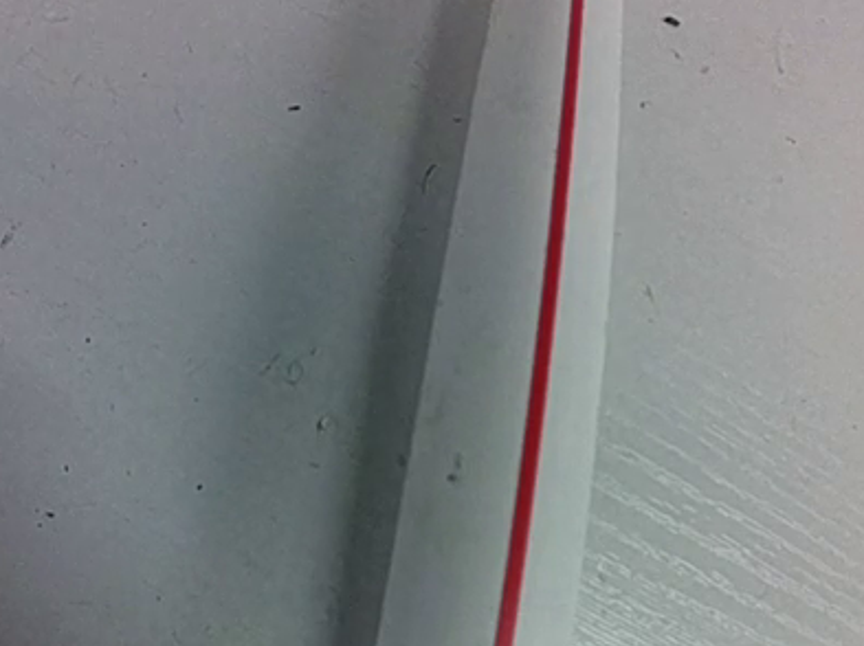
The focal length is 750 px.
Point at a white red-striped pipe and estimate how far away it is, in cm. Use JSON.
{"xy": [491, 526], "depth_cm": 11.0}
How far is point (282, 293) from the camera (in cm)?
11.4
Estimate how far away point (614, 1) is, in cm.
15.0
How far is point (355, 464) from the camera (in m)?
0.110
